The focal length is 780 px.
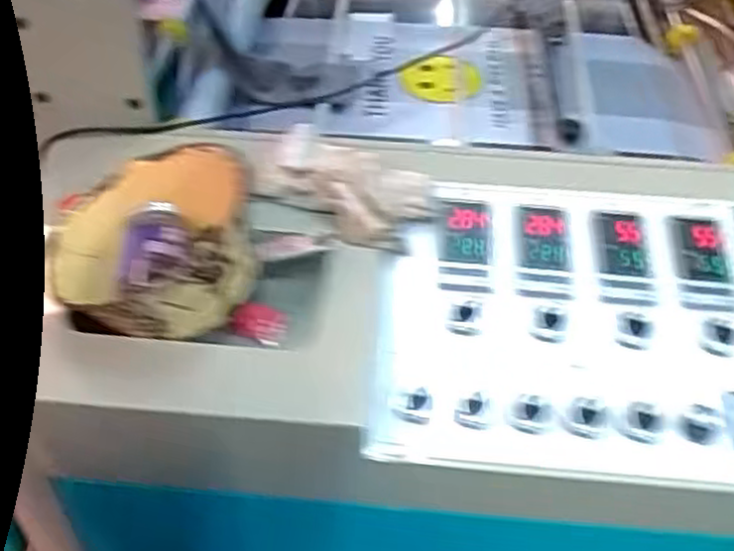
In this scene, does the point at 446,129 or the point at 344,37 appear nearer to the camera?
the point at 446,129

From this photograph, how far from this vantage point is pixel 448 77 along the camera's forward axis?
108.8 centimetres

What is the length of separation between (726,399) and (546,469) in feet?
0.494

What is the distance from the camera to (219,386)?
539 millimetres

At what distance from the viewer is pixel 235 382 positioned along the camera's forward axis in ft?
1.781

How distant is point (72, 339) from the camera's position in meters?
0.557

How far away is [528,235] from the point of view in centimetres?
67.5

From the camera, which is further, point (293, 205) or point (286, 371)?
point (293, 205)

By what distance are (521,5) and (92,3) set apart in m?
0.665

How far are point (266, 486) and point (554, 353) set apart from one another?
0.790 feet

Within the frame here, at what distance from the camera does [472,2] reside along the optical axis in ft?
4.222

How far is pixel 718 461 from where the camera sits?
0.552 meters

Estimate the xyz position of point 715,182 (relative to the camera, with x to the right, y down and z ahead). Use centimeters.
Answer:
(32.5, -8.6, 72.6)

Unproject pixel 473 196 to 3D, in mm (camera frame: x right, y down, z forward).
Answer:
(96, -71, 702)

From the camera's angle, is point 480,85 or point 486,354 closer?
point 486,354

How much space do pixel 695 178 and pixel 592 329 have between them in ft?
0.736

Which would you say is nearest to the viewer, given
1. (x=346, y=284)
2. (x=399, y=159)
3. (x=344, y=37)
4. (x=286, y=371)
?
(x=286, y=371)

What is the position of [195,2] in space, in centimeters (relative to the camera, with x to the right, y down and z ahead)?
(-20.1, -32.1, 91.7)

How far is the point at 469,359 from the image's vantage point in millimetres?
586

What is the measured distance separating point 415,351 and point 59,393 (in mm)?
255

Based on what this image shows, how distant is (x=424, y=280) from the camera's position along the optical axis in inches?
25.24

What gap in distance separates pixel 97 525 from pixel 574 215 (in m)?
0.540

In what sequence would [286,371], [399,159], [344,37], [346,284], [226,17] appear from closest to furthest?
[286,371]
[346,284]
[399,159]
[226,17]
[344,37]
